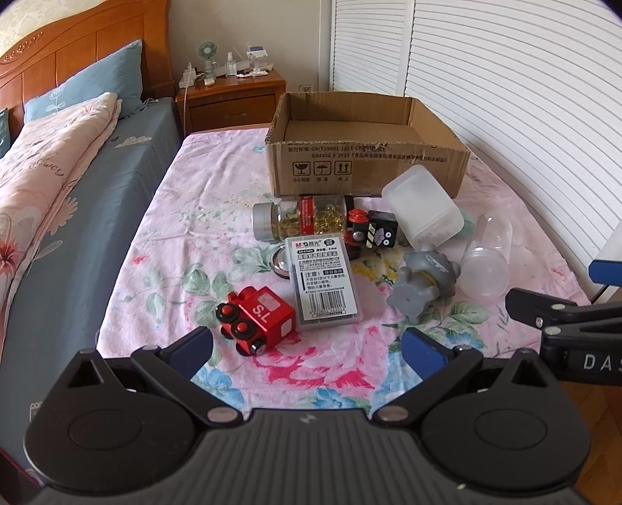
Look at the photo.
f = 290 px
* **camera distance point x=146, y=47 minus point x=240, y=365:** 26.6 inches
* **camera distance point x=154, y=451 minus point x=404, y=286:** -7.1 inches
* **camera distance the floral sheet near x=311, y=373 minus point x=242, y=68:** -37.8 inches
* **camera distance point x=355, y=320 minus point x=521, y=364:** 6.4 inches
